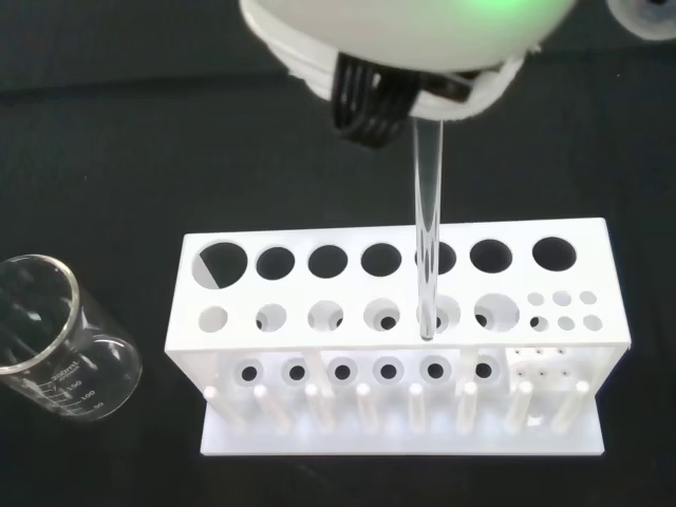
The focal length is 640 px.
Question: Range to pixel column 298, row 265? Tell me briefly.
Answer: Depth: 34.4 centimetres.

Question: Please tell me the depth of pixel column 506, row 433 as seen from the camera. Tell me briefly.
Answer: Looks like 37.1 centimetres.

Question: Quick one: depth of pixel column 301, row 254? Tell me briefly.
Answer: Looks like 34.8 centimetres.

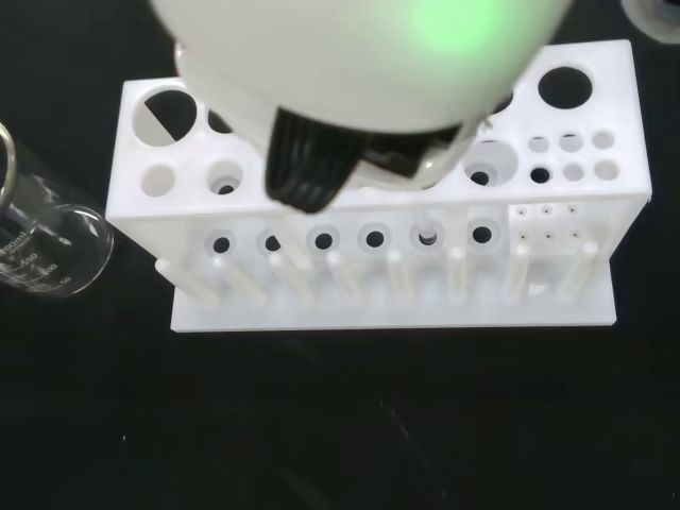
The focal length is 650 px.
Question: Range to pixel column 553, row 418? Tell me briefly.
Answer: Depth: 31.6 centimetres.

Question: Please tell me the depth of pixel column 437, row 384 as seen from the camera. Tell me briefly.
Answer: Looks like 33.0 centimetres.

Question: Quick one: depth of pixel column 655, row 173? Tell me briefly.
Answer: Looks like 34.9 centimetres.

